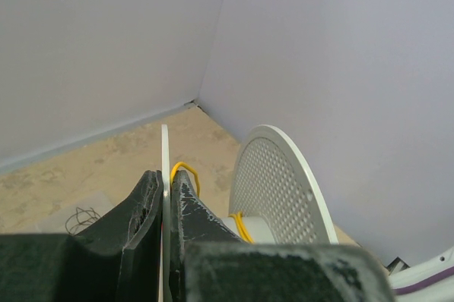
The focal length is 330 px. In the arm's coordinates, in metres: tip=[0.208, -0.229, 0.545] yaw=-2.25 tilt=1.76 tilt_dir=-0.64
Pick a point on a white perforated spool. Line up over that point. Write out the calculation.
White perforated spool: pixel (276, 195)
Going straight down, the gripper lands: below the image
Gap right in the image: about 0.067 m
Gap up in the image: about 0.025 m
Image right, in the arm's axes = (cos(yaw), sin(yaw)) = (cos(-2.25), sin(-2.25)) = (-0.628, -0.778)
Image up, in the arm's axes = (-sin(yaw), cos(yaw)) = (0.778, -0.628)
Move = gap right * image right + gap up * image up = 0.067 * (-0.628, -0.778) + 0.025 * (0.778, -0.628) = (-0.023, -0.068) m
Goal = tip + move = (0.208, -0.229) + (-0.023, -0.068) = (0.185, -0.297) m
Length of the move = sqrt((-0.023)^2 + (-0.068)^2) = 0.072 m
Already lined up (within 0.02 m)? 0.072 >= 0.02, so no
